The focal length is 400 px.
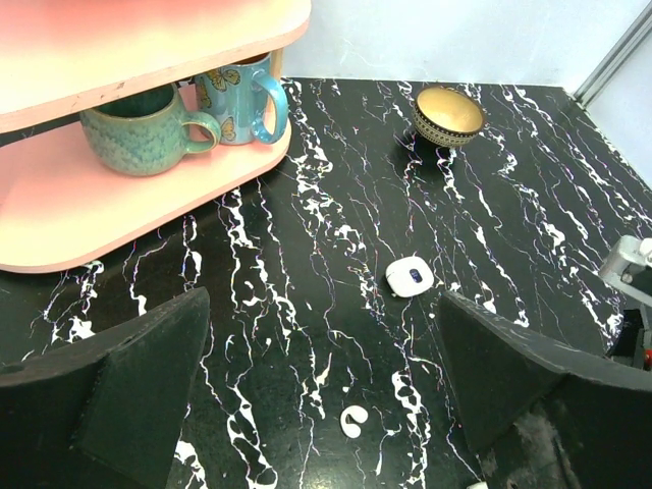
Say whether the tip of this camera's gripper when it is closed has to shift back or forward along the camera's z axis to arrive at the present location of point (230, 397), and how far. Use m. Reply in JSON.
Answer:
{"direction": "forward", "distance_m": 0.217}

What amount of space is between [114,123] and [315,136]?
0.286 m

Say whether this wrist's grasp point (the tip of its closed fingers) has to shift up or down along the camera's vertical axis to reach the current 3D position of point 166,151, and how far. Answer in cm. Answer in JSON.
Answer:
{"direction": "up", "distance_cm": 12.3}

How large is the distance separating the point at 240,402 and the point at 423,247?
11.40 inches

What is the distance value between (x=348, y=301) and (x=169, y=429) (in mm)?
340

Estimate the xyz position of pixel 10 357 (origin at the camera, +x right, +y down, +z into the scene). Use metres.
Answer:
(-0.282, 0.097, 0.349)

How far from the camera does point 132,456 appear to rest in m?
0.093

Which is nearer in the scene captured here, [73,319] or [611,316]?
[73,319]

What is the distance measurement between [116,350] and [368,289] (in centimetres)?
38.6

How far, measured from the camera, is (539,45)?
0.728 metres

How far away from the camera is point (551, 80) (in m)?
0.810

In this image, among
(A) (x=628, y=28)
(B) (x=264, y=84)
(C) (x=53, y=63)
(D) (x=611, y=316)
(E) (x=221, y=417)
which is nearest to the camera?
(C) (x=53, y=63)

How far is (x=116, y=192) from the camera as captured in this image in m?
0.431

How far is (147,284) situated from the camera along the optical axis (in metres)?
0.412

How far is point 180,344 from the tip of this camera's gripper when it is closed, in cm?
5.2

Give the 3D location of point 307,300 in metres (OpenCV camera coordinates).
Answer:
(-0.022, 0.057, 0.438)

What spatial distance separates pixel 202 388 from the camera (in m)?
0.366

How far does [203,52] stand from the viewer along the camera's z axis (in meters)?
0.329

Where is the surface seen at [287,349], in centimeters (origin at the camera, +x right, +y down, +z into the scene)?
(-4.0, 10.3, 40.2)

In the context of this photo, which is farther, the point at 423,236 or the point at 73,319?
the point at 423,236

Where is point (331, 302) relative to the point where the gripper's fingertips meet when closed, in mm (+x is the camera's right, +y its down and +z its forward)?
(7, 40, 293)

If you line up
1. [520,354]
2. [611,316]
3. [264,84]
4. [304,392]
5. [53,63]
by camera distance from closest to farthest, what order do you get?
1. [520,354]
2. [53,63]
3. [304,392]
4. [264,84]
5. [611,316]

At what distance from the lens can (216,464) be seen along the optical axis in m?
0.335

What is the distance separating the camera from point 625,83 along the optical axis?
2.539ft

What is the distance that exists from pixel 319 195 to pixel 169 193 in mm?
186

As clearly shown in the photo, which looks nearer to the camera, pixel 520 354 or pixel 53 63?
pixel 520 354

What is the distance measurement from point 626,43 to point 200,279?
88.6cm
